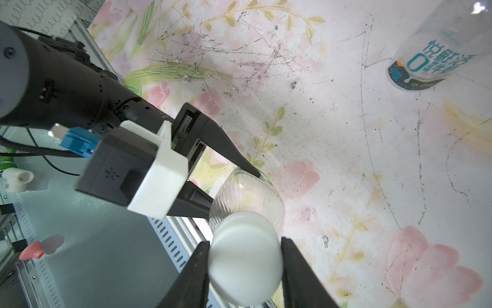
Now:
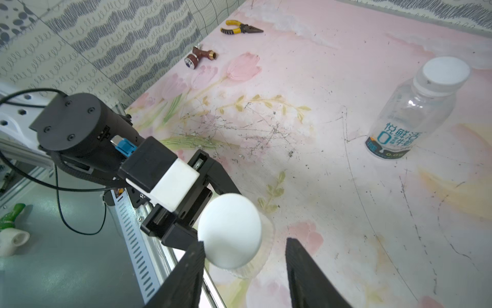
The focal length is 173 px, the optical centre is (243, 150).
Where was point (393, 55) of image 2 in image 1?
out of view
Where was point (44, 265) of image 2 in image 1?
[57, 199]
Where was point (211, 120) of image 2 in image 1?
[196, 41]
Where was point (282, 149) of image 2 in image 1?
[283, 78]
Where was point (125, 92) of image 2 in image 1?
[81, 1]
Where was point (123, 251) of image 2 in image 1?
hidden
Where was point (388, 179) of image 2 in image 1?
[404, 115]
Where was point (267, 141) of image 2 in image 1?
[265, 68]
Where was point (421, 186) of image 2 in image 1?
[441, 122]
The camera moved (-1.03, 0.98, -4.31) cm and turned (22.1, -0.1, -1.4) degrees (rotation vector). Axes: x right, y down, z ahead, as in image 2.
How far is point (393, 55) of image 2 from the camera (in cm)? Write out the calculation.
Same point in image 1: out of view, so can't triangulate
Estimated depth ≈ 39.6 cm
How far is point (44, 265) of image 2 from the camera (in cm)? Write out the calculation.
Same point in image 1: (57, 199)
Lens distortion: small, but non-square pixels can throw off triangulation
Estimated depth ≈ 43.3 cm
